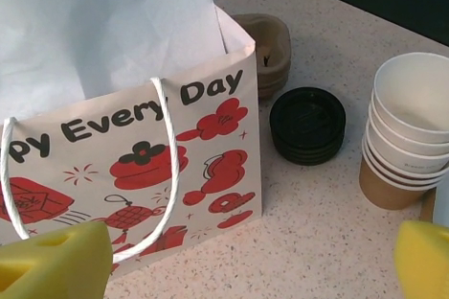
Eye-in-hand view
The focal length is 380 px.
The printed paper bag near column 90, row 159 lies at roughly 23.9 cm from the camera.
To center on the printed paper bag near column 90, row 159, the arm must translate left.
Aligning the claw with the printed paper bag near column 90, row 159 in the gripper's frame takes 10.2 cm left and 6.8 cm down.
